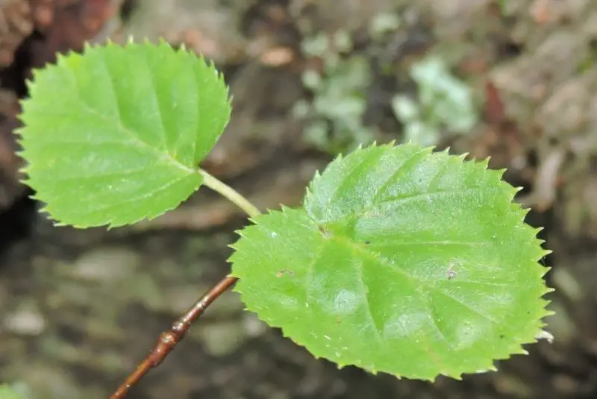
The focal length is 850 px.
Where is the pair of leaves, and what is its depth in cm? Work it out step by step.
Location: (319, 259)
Endpoints: (31, 99), (539, 323)
Size in the image = √((539 − 31)² + (323 − 99)²) = 555 px
Physical size ≈ 7.0 cm
Depth = focal length × physical size ÷ size in the image = 850 × 7.0 ÷ 555 = 10.7 cm
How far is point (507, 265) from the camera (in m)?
0.102
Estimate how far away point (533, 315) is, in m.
0.098
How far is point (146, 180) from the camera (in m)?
0.121
